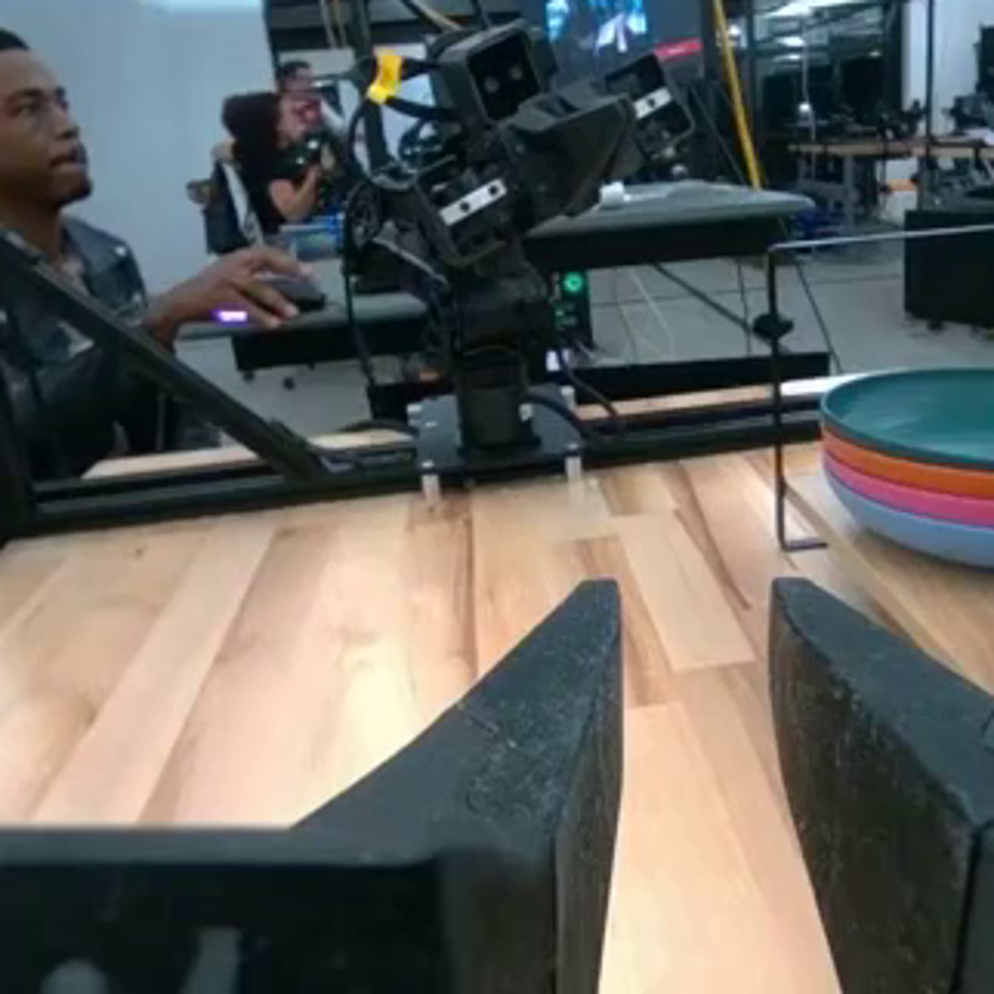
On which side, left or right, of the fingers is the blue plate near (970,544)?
Right
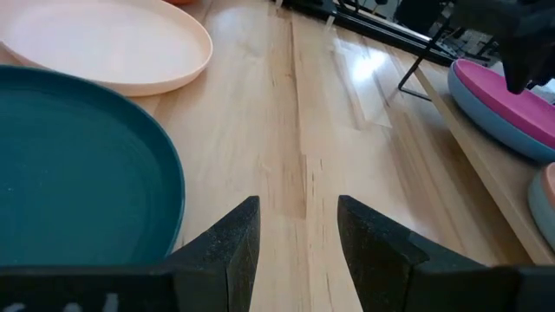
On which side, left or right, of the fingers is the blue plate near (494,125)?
Right
